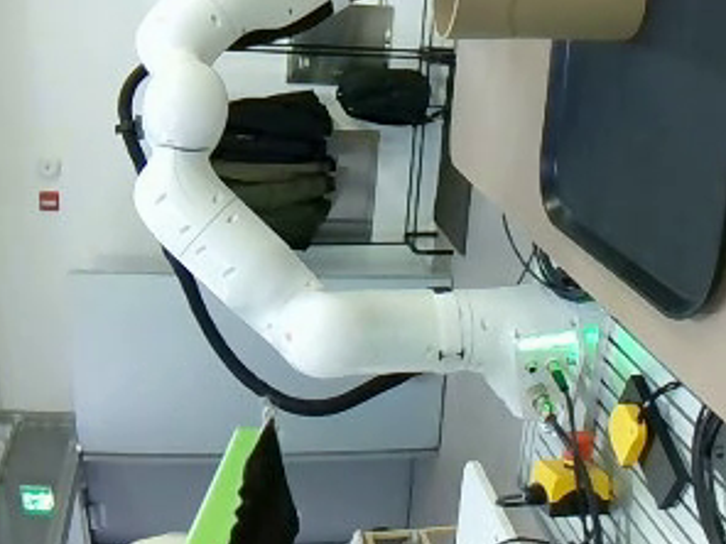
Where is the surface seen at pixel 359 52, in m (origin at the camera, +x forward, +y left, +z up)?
(4.374, 0.033, 1.094)

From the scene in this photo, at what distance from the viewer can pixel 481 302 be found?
1.124 m

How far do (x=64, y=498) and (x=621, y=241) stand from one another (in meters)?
4.558

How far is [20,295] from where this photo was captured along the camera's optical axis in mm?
4634

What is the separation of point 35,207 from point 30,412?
1.216 meters

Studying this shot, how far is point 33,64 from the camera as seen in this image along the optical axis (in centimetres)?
423.5

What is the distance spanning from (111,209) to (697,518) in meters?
4.072

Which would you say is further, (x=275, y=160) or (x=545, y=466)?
(x=275, y=160)

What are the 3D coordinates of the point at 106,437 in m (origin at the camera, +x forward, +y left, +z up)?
(4.587, 1.380, -0.887)

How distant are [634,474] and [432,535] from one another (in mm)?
2988

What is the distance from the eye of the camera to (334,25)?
14.217ft

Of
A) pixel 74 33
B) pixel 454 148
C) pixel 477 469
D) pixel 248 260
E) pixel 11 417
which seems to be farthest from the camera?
pixel 11 417

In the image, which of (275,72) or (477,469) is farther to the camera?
(275,72)

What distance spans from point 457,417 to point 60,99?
2.581 m

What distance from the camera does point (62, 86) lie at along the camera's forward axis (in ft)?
14.068

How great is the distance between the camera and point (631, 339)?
1003 mm

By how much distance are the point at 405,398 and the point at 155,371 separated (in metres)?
1.330

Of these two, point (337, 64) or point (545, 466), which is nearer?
point (545, 466)

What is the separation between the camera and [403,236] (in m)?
4.812

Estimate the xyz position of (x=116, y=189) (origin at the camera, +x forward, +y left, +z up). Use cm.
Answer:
(449.5, 128.6, 40.5)

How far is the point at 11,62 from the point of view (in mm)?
4220

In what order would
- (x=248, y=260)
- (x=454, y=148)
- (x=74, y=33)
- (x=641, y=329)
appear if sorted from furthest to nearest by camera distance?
(x=74, y=33)
(x=454, y=148)
(x=248, y=260)
(x=641, y=329)

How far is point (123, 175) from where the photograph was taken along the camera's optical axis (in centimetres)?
447.2
